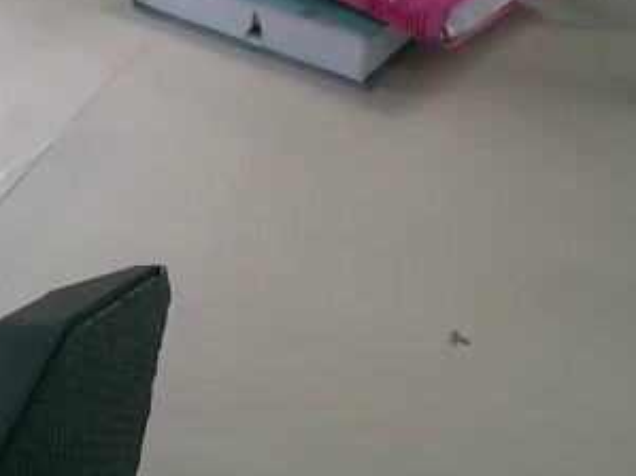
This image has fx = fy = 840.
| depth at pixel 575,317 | 0.314 metres |
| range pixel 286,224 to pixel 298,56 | 0.131 metres |
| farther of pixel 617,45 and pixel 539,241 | pixel 617,45 |
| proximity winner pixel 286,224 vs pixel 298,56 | pixel 286,224 |
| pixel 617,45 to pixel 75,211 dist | 0.317 metres |
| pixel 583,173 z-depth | 0.383 metres |
